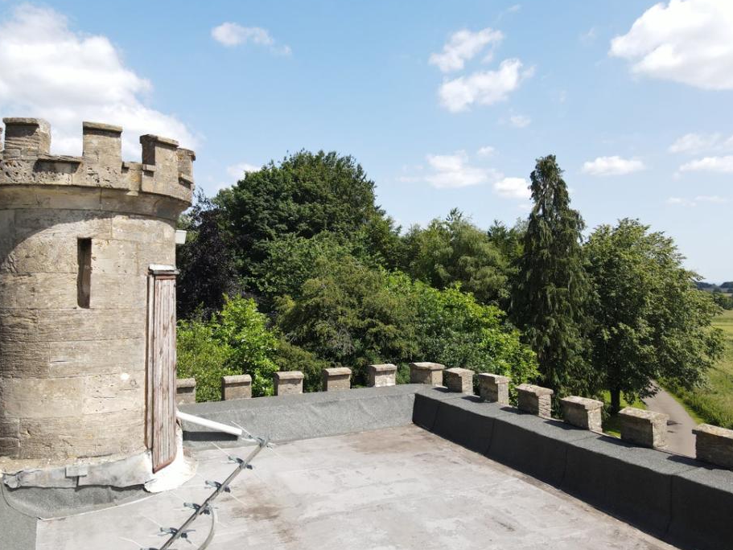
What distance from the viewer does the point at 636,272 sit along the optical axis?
99.7ft

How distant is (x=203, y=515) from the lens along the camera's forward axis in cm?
676

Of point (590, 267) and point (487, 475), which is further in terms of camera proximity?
point (590, 267)

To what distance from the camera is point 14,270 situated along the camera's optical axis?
6605 mm

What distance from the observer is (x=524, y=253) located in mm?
29878

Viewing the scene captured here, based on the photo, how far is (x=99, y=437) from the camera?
22.1 feet

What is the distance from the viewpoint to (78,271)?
6.69 metres

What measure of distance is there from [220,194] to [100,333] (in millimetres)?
34768

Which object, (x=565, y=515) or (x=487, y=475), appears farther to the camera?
(x=487, y=475)

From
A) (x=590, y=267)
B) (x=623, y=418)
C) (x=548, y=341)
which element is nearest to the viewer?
(x=623, y=418)

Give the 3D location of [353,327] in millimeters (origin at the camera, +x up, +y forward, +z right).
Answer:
(-1753, 17972, -427)

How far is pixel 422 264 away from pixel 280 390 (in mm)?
29005

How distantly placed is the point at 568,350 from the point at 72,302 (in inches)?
995

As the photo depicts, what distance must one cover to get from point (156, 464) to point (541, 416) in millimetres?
6043

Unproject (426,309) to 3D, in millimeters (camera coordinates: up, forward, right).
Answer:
(-1323, 20445, 2252)

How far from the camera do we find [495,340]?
20.8 m

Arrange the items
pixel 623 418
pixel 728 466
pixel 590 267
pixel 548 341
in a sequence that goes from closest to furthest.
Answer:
pixel 728 466 → pixel 623 418 → pixel 548 341 → pixel 590 267

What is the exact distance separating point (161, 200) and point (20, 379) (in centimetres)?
278

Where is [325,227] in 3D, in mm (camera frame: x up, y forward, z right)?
(3225, 36440, -2762)

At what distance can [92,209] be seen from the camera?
671 cm

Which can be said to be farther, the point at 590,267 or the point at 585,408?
the point at 590,267

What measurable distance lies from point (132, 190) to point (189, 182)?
38.6 inches

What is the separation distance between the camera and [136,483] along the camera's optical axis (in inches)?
274
